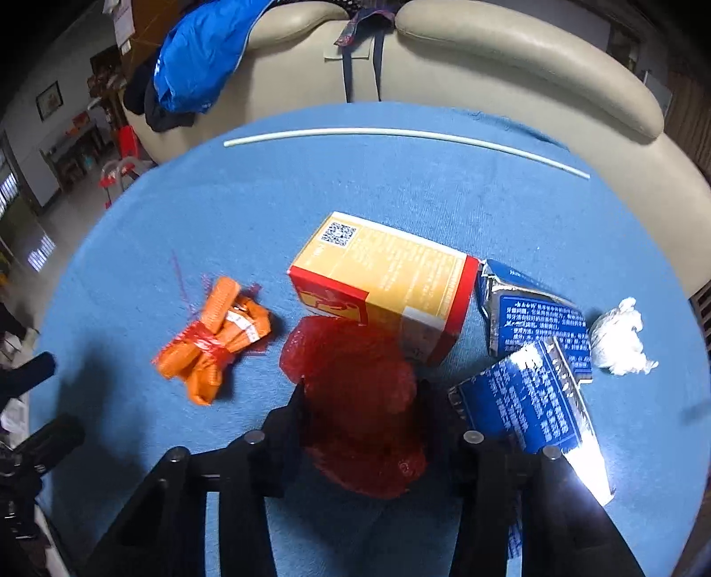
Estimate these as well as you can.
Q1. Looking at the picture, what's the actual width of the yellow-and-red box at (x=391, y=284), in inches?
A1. 1.9 in wide.

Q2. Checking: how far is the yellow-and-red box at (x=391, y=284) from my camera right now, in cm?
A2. Looks like 11.2 cm.

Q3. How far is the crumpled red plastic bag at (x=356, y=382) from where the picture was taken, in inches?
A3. The crumpled red plastic bag at (x=356, y=382) sits about 3.8 in away.

